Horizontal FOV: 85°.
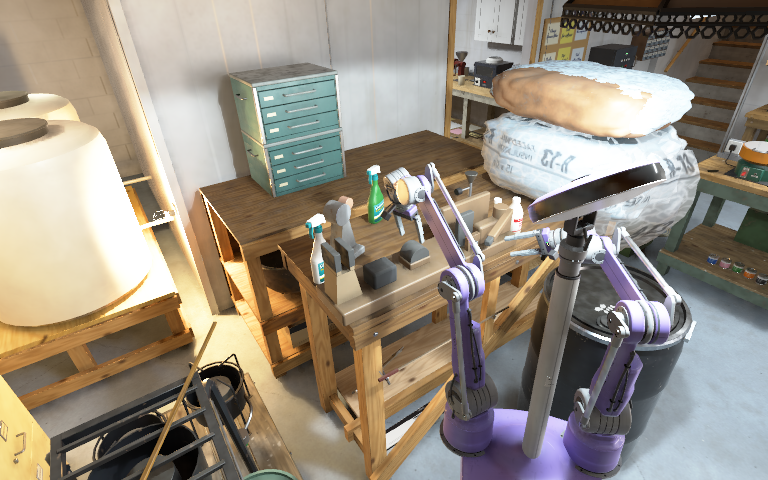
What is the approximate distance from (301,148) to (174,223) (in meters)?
1.697

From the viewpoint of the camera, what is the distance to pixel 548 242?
1.370 meters

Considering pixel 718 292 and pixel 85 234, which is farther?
pixel 718 292

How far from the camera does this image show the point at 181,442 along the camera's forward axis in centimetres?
116.3

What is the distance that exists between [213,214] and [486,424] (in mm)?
2097

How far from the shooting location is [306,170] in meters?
2.487

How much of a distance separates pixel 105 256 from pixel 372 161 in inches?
67.43

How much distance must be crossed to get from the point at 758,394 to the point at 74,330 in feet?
12.775

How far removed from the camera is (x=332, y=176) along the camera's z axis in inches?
102.69

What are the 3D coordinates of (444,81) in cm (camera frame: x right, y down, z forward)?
(49.2, -128.9, 340.2)

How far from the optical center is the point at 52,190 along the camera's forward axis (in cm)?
208.6

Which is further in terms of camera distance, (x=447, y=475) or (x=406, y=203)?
(x=447, y=475)

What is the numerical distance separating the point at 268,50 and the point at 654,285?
242.2cm

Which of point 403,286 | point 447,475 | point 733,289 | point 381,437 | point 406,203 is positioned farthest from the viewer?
point 733,289

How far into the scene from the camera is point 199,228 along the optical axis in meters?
2.764

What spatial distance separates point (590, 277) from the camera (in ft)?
6.242

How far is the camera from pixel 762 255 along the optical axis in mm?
3122

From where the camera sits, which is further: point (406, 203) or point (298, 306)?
point (298, 306)

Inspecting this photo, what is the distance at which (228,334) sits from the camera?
9.560 feet

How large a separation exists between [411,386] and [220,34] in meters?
2.242

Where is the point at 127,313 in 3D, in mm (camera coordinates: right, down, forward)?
(-1533, 439, 2499)

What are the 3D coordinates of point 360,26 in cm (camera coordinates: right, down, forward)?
(-15.7, -143.1, 280.3)

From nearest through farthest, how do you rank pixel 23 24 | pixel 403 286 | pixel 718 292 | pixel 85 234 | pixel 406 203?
1. pixel 406 203
2. pixel 403 286
3. pixel 85 234
4. pixel 718 292
5. pixel 23 24
